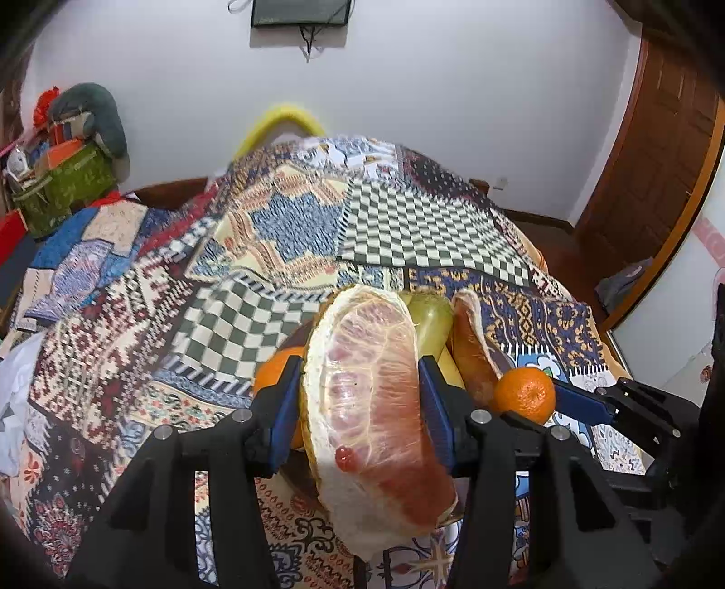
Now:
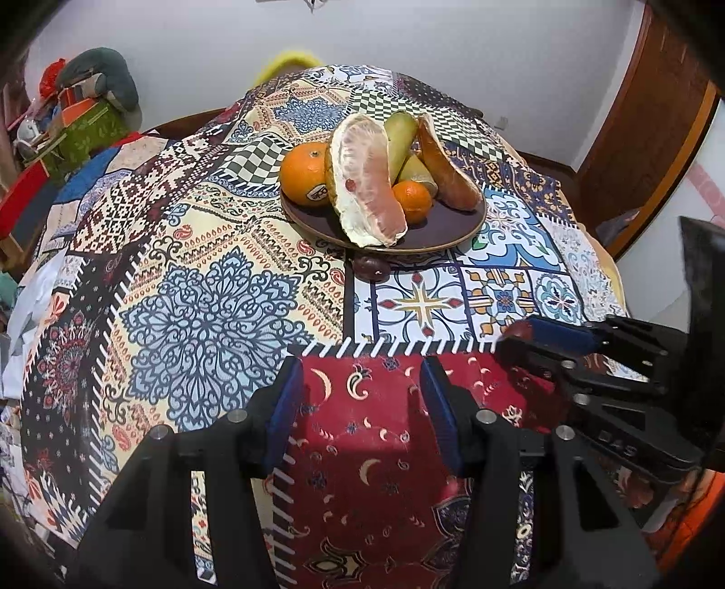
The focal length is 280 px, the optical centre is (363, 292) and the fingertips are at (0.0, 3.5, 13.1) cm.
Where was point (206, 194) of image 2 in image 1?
[163, 407]
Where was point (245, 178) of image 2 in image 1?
[212, 366]
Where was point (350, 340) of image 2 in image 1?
out of view
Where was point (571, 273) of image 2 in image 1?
[596, 443]
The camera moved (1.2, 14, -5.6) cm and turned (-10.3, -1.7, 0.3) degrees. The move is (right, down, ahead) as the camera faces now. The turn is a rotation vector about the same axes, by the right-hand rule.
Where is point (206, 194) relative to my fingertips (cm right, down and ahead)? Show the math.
Same point in image 1: (163, 407)
Lens distortion: too large to triangulate
Depth ≈ 21.3 cm
Right of the camera ≈ -14.2 cm
Down from the camera ≈ -8.9 cm
From the fingertips = (right, down, depth) - fingertips = (-14.2, -8.9, 21.3) - (0.0, 3.5, 13.1) = (-14.2, -12.4, 8.2) cm
Would closing now pinch that exact spot? no
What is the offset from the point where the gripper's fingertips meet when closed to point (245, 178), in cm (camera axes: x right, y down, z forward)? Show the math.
Same point in image 1: (212, 366)
Lens distortion: too large to triangulate
Depth ≈ 25.3 cm
Right of the camera ≈ -12.2 cm
Down from the camera ≈ -11.7 cm
From the fingertips = (right, down, depth) - fingertips = (-12.2, -11.7, 25.3) - (0.0, 3.5, 13.1) = (-12.2, -15.2, 12.2) cm
Would closing now pinch that exact spot? no
